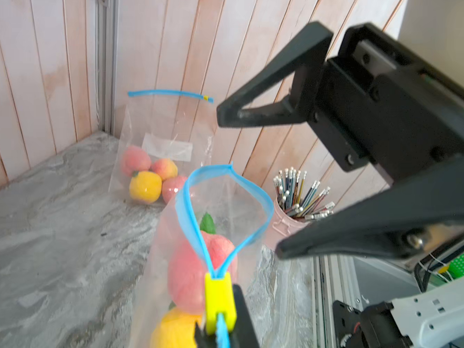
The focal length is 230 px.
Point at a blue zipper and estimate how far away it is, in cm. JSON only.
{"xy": [160, 91], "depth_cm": 61.3}
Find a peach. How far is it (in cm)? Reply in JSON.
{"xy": [135, 160], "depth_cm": 53.5}
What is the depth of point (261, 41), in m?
0.515
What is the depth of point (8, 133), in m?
0.455
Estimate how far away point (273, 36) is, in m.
0.506
